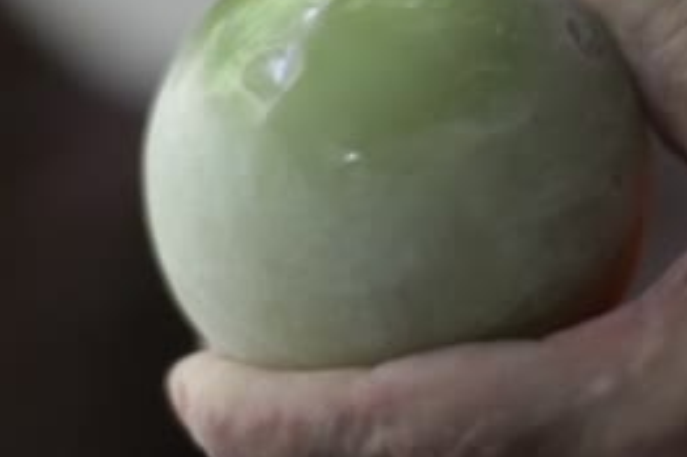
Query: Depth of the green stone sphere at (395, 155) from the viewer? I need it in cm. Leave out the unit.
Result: 46.8
